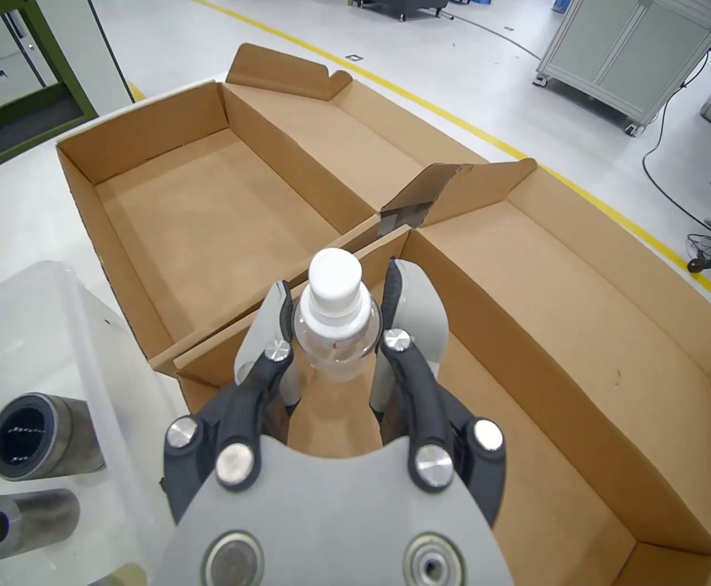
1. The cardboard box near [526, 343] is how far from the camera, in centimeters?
19.4
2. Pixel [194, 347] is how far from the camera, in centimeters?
17.6
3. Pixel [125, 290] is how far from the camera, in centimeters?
21.1
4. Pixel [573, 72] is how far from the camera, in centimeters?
158.7
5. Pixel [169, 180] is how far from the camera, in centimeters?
33.5
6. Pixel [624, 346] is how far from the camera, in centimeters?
21.5
